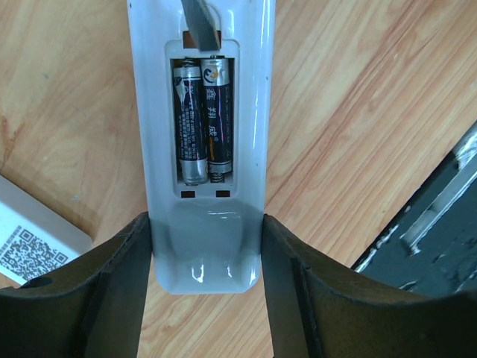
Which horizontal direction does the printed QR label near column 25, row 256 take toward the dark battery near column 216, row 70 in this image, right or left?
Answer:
right
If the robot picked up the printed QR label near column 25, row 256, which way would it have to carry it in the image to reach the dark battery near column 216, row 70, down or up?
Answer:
up
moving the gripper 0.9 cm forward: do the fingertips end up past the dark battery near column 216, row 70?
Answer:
No
